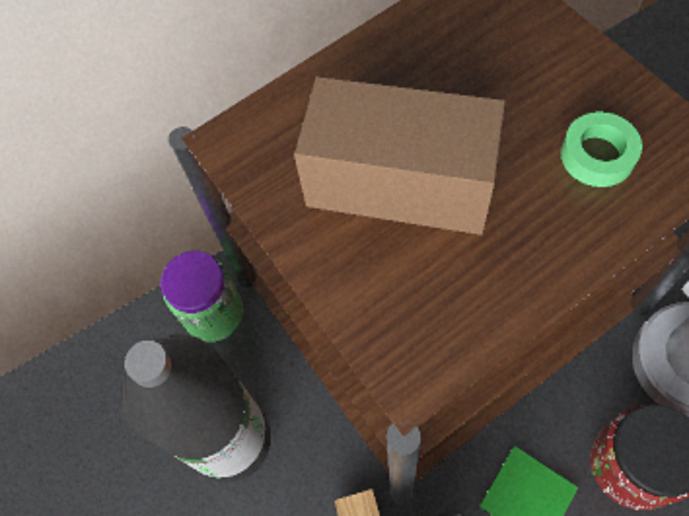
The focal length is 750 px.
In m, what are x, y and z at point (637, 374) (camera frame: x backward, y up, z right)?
(-0.816, -0.120, 0.304)

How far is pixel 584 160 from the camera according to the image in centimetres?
55.1

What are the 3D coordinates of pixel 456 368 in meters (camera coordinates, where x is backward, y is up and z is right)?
(-0.517, -0.073, 0.074)

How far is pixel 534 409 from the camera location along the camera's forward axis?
81.6 cm

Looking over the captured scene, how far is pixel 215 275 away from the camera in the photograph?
2.549 ft

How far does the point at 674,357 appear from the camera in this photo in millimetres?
775

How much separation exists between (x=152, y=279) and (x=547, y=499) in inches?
40.38

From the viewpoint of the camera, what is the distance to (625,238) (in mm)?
546

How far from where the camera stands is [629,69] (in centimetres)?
60.2

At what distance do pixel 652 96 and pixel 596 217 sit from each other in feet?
0.387

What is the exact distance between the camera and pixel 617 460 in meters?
0.707

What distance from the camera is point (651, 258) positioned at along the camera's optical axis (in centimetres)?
70.4

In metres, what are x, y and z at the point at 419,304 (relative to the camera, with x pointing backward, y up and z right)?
(-0.536, -0.032, 0.052)

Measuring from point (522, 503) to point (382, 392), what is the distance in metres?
0.335

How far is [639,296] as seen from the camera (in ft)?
2.690
